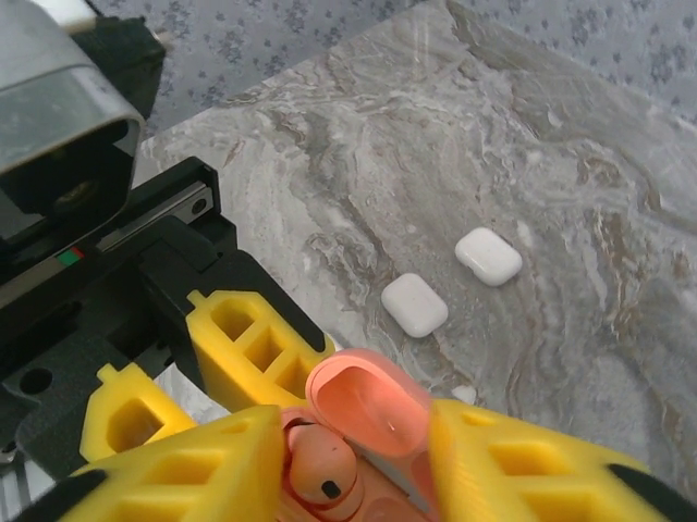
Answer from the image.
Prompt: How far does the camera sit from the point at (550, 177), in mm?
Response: 463

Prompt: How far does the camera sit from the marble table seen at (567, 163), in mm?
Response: 472

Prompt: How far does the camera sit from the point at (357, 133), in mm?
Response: 542

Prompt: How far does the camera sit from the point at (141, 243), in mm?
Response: 109

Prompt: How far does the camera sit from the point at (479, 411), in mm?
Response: 83

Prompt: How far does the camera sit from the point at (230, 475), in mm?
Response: 63

